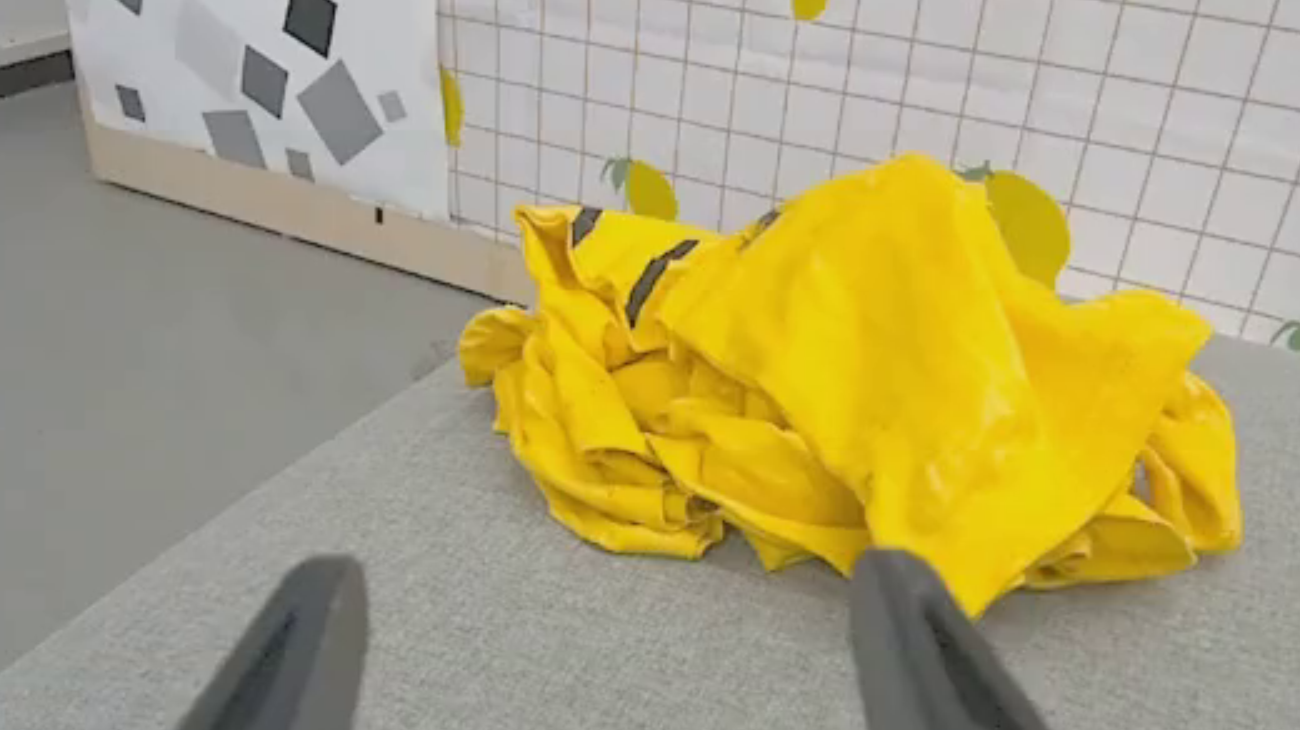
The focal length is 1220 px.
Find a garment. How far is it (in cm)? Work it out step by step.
Pixel: (816, 378)
Opposite edges: (514, 441), (1193, 350)
Size in pixels = sqrt((1193 - 514)^2 + (441 - 350)^2) = 685 px
True size: about 18.4 cm
Depth = focal length * true size / size in pixels = 1220 * 18.4 / 685 = 32.8 cm
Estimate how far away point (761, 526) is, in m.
0.322
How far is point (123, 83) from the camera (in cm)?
145.4
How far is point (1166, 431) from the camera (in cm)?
32.3
